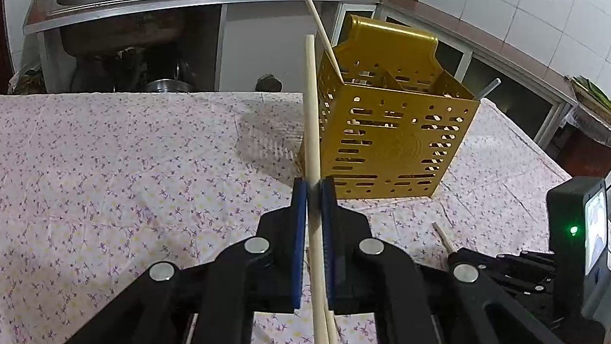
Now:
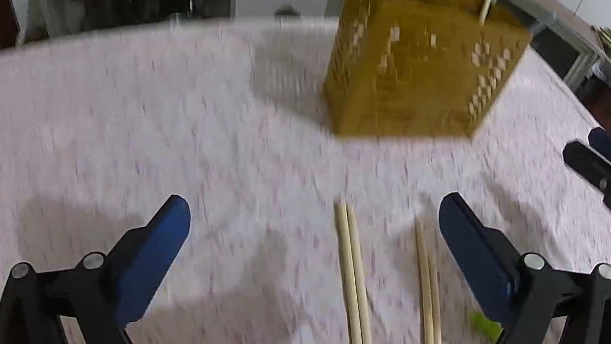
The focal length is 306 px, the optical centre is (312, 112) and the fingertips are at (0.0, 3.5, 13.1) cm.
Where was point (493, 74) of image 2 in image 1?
[447, 140]
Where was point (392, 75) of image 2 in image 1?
[354, 146]
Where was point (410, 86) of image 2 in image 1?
[372, 154]
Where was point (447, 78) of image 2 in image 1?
[403, 146]
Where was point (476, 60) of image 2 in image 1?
[428, 130]
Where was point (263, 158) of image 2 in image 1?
[246, 212]
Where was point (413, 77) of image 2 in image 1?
[374, 147]
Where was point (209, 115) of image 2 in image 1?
[200, 173]
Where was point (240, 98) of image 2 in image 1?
[226, 161]
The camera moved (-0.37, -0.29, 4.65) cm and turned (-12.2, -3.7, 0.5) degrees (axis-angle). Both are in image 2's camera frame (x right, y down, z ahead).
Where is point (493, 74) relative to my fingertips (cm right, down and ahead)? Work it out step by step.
Same point in image 1: (447, 140)
Lens distortion: too large to triangulate
Estimated depth ~ 22.9 cm
Right of the camera ~ 15.7 cm
Down from the camera ~ -3.3 cm
Offset = (right, down, depth) - fingertips = (15.7, -3.3, 22.9) - (0.0, 3.5, 13.1) = (15.7, -6.8, 9.8) cm
Is that point where the fingertips would close? no
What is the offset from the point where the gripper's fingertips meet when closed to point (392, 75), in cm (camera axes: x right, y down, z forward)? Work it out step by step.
Same point in image 1: (354, 146)
Lens distortion: too large to triangulate
Estimated depth ~ 21.8 cm
Right of the camera ~ 5.9 cm
Down from the camera ~ -2.7 cm
Offset = (right, down, depth) - fingertips = (5.9, -2.7, 21.8) - (0.0, 3.5, 13.1) = (5.9, -6.2, 8.7) cm
Is that point where the fingertips would close? no
